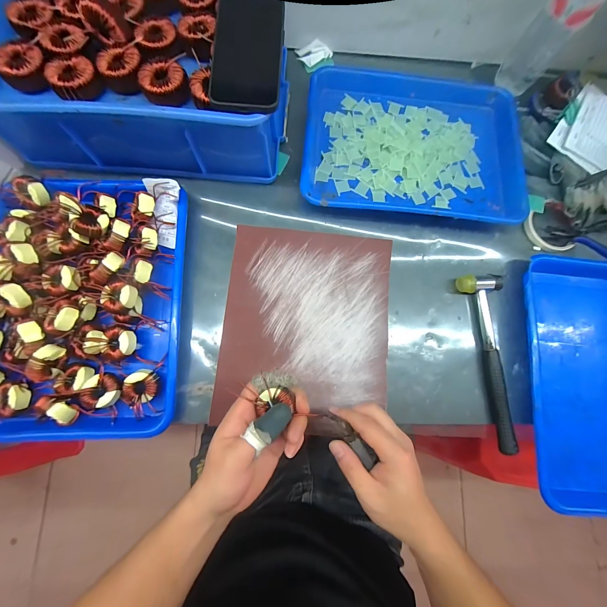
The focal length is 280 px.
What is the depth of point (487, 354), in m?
0.374
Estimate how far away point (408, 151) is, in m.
0.409
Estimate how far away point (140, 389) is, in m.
0.334
